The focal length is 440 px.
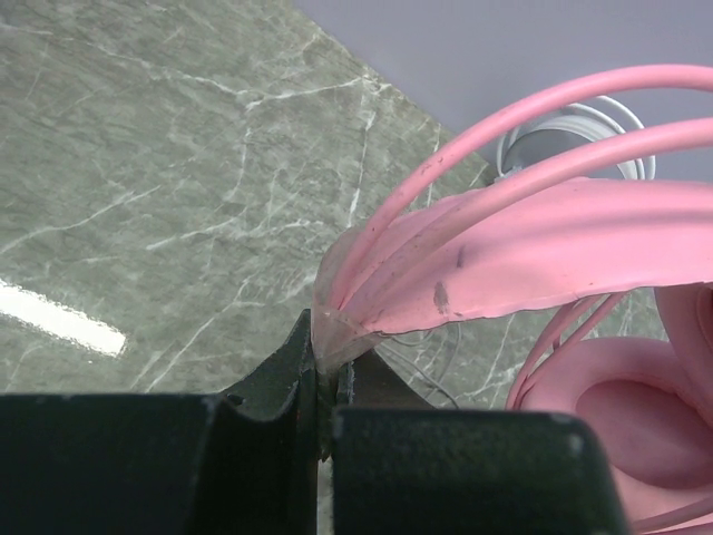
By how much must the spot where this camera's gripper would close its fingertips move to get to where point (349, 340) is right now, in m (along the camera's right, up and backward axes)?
(0.005, 0.001, 0.045)

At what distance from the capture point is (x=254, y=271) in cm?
40.1

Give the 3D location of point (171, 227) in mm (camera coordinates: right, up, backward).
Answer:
(-157, 36, -372)

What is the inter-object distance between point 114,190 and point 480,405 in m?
0.433

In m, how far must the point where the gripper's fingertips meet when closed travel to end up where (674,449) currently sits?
0.153

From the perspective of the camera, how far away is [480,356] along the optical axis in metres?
0.519

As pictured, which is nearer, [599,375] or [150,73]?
[599,375]

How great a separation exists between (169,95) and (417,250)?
0.388 metres

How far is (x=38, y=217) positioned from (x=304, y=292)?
22.1 cm

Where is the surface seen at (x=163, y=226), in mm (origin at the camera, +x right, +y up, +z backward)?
(-163, 37, -369)

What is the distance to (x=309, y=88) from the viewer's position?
0.484 m

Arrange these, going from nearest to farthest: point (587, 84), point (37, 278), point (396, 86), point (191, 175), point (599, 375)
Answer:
1. point (587, 84)
2. point (599, 375)
3. point (37, 278)
4. point (191, 175)
5. point (396, 86)

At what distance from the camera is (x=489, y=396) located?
0.511 metres

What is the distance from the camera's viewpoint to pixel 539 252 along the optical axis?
0.318ft

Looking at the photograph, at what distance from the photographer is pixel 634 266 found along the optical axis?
0.299 feet

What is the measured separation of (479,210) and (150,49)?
0.424 meters

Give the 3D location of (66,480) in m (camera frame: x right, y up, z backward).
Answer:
(-0.020, -0.014, -0.029)

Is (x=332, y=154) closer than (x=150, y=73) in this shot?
No

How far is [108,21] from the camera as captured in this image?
38.7cm

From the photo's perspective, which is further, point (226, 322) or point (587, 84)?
point (226, 322)

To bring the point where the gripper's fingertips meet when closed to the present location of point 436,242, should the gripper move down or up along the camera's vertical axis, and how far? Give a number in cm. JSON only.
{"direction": "up", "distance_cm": 2.4}

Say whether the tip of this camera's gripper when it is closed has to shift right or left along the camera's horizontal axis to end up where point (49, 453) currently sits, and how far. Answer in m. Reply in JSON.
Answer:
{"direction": "left", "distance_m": 0.016}

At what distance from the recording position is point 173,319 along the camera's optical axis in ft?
1.164

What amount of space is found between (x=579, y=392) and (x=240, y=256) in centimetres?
29.4

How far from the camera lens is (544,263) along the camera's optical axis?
9.5cm

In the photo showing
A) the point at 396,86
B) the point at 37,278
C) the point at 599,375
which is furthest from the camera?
the point at 396,86
